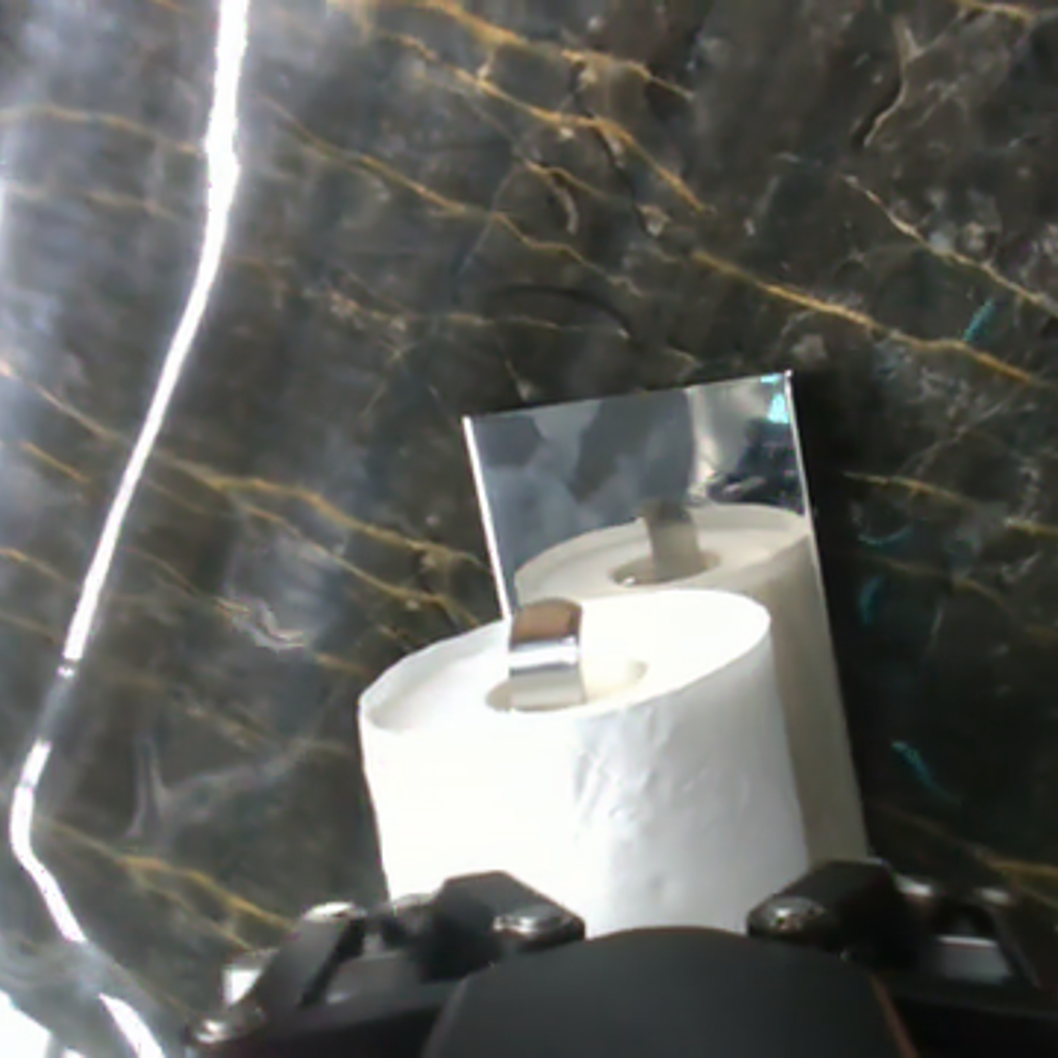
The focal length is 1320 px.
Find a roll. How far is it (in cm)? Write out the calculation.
Pixel: (615, 797)
Edges: (374, 812), (786, 746)
Apparent size = sqrt((786 - 374)**2 + (812 - 746)**2) = 417 px
True size ~ 9.6 cm
Depth = focal length * true size / apparent size = 1320 * 9.6 / 417 = 30.4 cm
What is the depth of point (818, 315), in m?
0.35
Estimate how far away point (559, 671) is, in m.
0.31
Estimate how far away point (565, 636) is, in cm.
31.2
